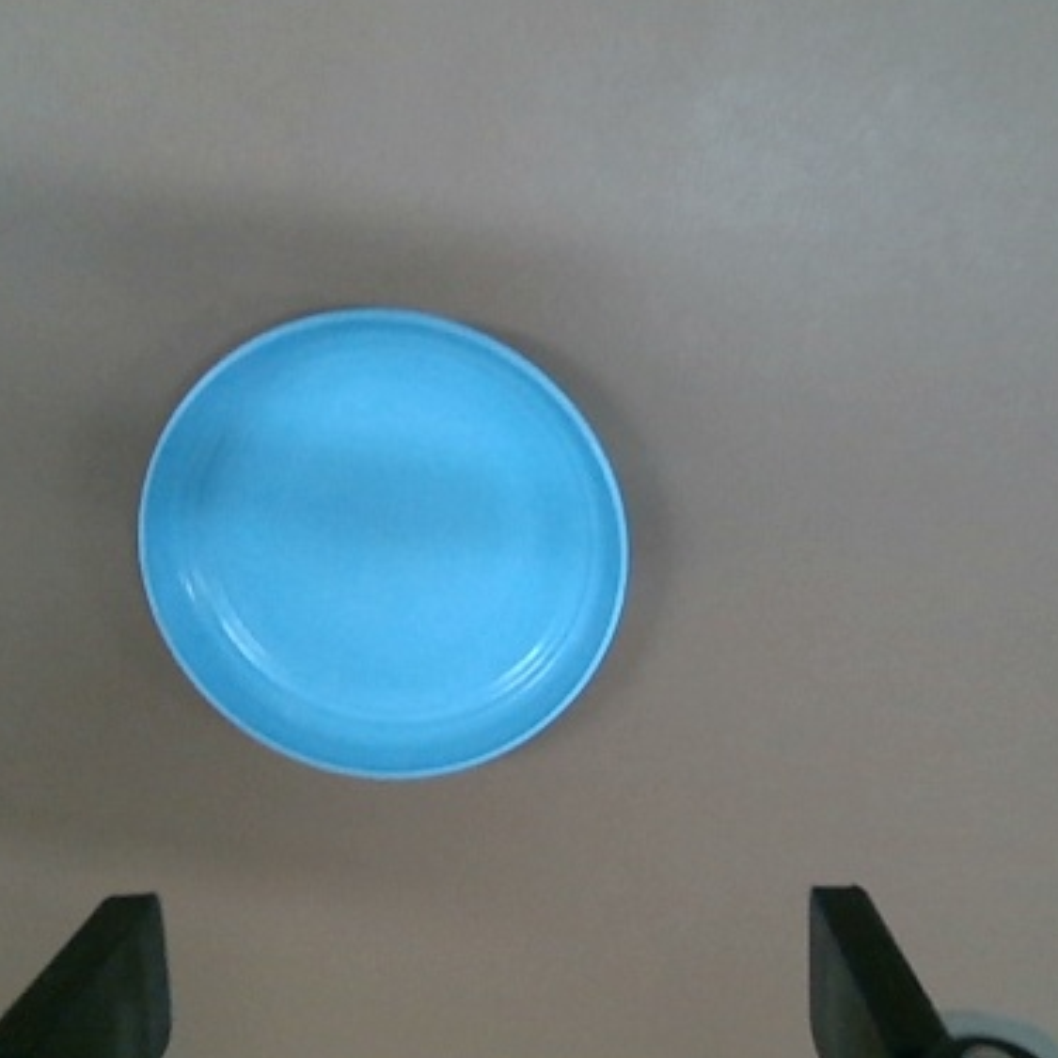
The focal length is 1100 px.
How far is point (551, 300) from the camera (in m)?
0.436
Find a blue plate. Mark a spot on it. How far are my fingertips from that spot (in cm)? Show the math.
Where the fingertips would meet: pixel (490, 904), depth ≈ 16.4 cm
Blue plate: pixel (390, 557), depth ≈ 46.1 cm
Forward = object depth - fingertip depth = 46.1 - 16.4 = 29.7 cm
Right of the fingertips ≈ -6.1 cm
Down from the fingertips ≈ -3.8 cm
Total distance = sqrt(forward^2 + right^2 + down^2) = sqrt(29.7^2 + (-6.1)^2 + (-3.8)^2) = 30.6 cm
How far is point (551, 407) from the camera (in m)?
0.434
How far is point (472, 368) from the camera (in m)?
0.434
